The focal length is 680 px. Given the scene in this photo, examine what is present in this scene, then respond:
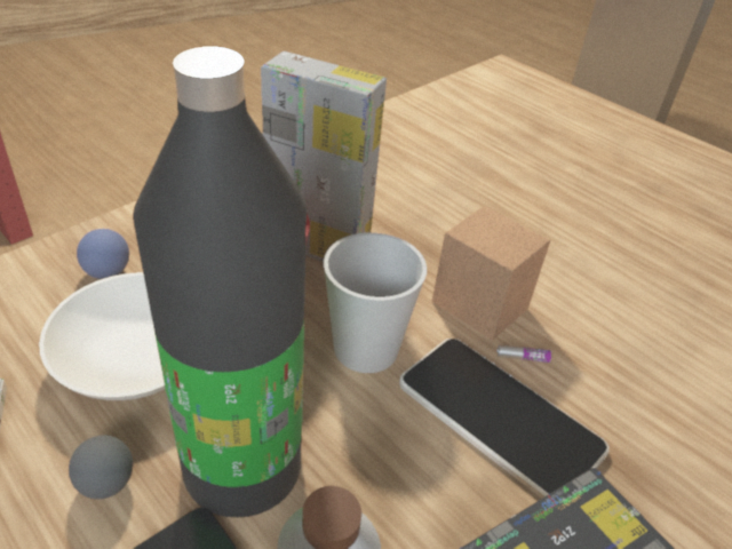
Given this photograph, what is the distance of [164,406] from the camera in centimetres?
52.9

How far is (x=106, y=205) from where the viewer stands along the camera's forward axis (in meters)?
1.818

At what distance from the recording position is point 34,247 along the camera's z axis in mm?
657

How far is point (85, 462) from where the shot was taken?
1.447 ft

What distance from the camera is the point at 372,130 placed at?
0.576m

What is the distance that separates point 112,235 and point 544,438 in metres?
0.412

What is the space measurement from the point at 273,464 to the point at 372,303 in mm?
137

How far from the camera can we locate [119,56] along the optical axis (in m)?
2.506

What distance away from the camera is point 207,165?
0.300 meters

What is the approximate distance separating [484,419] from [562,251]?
0.251 metres

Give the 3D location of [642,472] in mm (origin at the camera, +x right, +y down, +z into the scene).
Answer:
(206, 148, 521)

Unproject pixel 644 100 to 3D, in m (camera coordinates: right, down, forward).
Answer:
(0.761, -0.478, 1.912)

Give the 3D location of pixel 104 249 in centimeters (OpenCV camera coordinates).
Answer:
(-23.7, -2.2, 60.1)

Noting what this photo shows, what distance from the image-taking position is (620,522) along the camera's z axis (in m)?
0.407

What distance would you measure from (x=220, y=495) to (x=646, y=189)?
613 millimetres

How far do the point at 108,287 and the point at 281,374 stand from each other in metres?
0.268

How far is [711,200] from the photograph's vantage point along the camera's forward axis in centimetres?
80.5
